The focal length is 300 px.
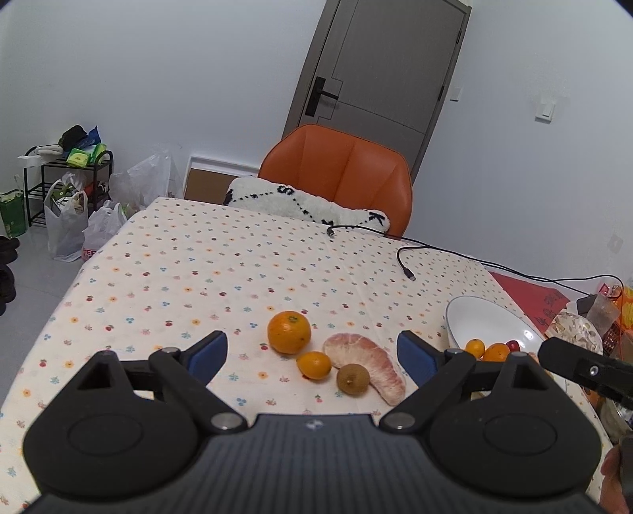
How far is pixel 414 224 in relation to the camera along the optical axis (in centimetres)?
176.1

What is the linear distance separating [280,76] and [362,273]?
56.35 inches

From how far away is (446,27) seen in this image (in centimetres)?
132.0

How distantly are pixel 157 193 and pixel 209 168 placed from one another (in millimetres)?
335

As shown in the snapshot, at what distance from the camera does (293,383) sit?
0.23 metres

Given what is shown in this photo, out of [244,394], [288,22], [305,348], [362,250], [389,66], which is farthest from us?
[389,66]

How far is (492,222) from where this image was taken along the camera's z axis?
1165 mm

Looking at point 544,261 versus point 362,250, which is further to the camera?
point 544,261

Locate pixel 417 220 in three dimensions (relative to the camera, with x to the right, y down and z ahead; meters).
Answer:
(0.622, -0.226, 1.736)

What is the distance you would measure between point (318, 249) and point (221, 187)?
4.178 feet

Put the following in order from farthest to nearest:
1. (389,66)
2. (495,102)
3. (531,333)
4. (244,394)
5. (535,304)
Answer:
(389,66), (495,102), (535,304), (531,333), (244,394)

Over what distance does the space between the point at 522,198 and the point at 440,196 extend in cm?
57.9

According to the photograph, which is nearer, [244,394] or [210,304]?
[244,394]

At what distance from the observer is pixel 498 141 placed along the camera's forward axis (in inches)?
44.98

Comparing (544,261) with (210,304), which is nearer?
(210,304)

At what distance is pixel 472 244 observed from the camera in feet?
4.18

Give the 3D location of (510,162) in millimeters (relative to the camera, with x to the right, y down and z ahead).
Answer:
(873, -433, 1075)

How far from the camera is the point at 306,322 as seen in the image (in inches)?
10.03

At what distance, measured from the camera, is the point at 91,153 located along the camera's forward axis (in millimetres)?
1230

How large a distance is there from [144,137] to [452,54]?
196.1 centimetres

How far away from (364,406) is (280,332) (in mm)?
96

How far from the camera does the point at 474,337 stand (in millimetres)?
350

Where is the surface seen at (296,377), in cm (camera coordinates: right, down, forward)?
(-1.6, 10.1, 23.4)
